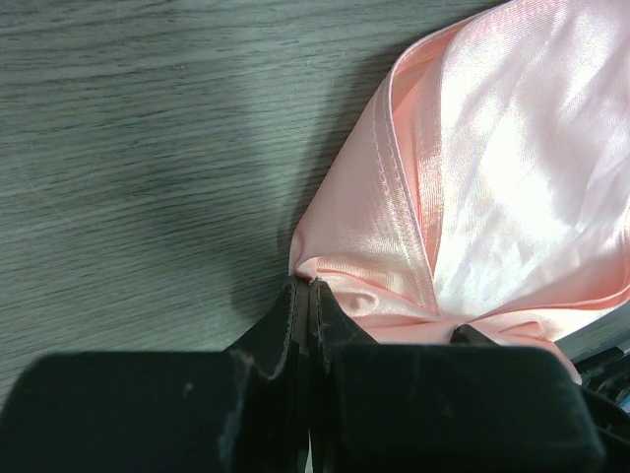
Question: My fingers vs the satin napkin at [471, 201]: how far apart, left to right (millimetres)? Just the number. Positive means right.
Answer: +73

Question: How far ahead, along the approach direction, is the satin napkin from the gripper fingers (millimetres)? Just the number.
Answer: 41

